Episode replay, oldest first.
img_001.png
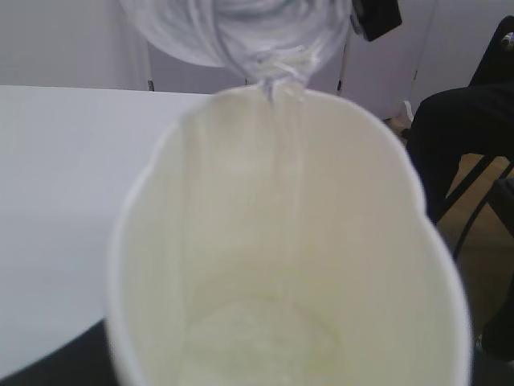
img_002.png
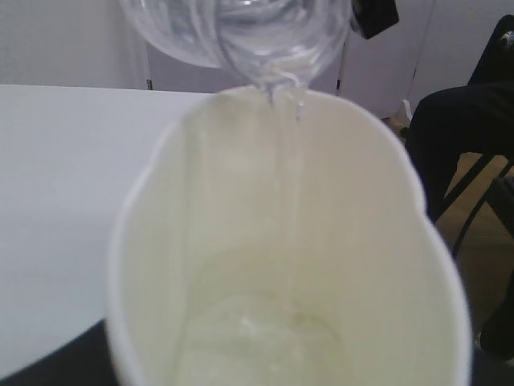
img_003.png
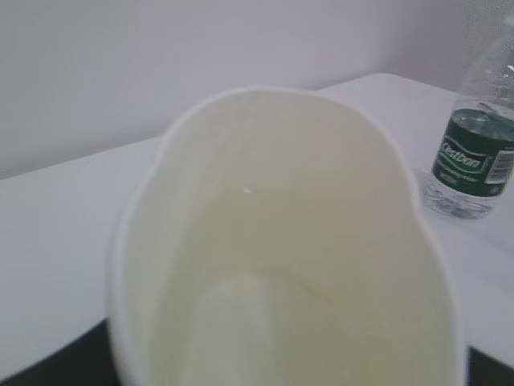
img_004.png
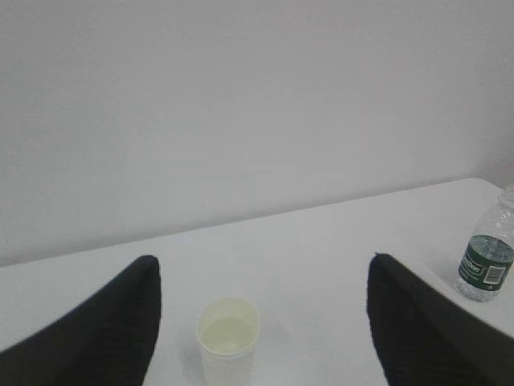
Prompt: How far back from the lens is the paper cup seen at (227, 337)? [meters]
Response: about 0.443 m

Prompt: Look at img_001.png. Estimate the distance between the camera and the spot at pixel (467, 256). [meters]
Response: about 1.345 m

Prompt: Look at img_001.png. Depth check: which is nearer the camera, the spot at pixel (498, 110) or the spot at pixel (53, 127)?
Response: the spot at pixel (53, 127)

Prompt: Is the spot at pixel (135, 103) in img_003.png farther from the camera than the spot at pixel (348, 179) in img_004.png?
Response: no

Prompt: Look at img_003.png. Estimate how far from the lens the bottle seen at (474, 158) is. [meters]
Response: about 0.312 m

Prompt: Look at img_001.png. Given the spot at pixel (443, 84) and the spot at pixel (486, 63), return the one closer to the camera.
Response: the spot at pixel (486, 63)

